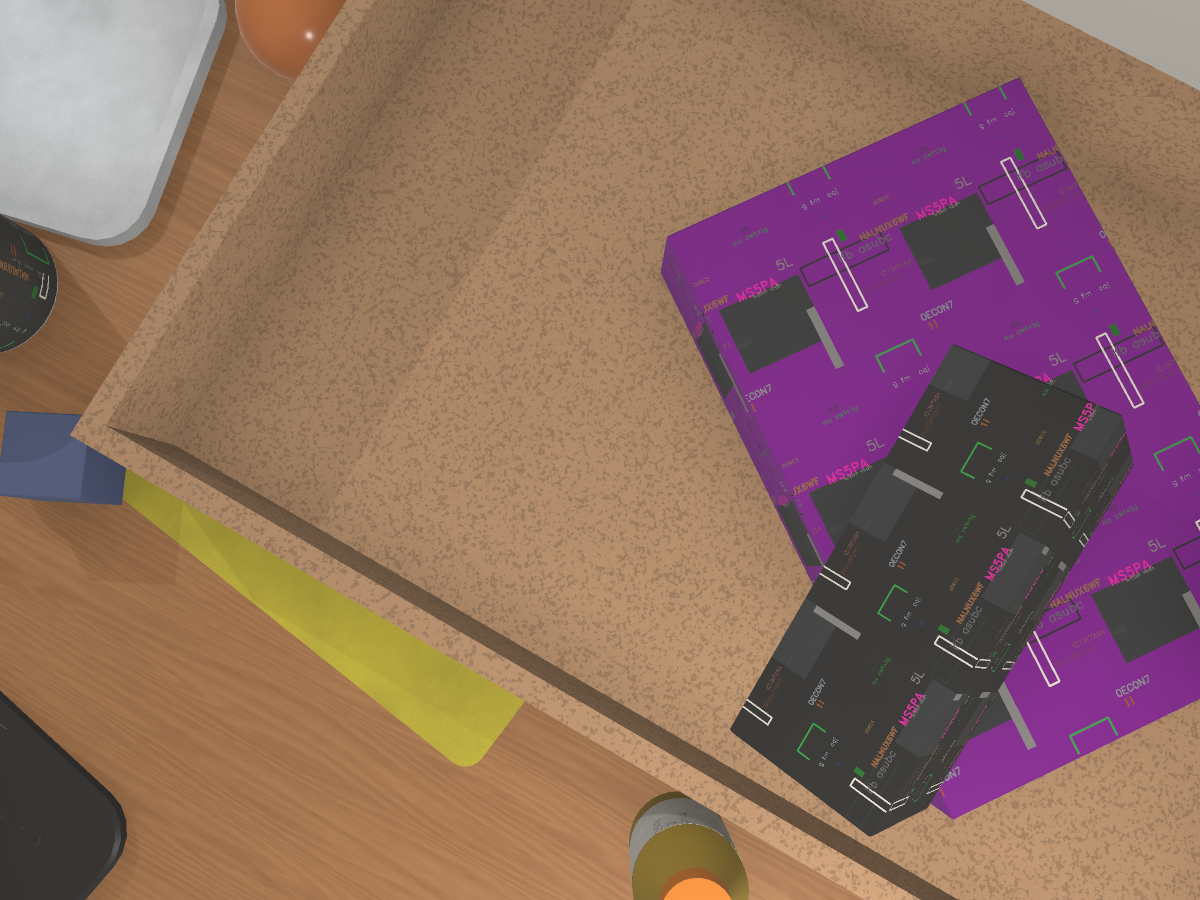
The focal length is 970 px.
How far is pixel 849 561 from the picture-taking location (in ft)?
1.240

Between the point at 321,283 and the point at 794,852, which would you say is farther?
the point at 321,283

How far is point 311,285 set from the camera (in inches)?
20.52

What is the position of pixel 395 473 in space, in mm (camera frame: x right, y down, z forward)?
(-108, 12, 508)

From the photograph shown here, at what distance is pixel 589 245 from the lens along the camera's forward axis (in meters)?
0.523

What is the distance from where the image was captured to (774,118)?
20.90 inches

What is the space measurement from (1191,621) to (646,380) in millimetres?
280

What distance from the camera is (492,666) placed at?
0.425m

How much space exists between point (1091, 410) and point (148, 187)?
472 millimetres

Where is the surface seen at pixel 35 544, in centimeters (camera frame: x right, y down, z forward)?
(-29.7, 5.0, 50.9)

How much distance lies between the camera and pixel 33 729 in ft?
1.605

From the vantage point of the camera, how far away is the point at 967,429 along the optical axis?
36.5cm

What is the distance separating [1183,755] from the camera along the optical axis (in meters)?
0.487

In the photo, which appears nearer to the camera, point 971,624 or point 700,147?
point 971,624

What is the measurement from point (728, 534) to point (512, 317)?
16.3 cm

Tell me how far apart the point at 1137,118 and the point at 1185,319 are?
0.112m

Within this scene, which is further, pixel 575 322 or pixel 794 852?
pixel 575 322
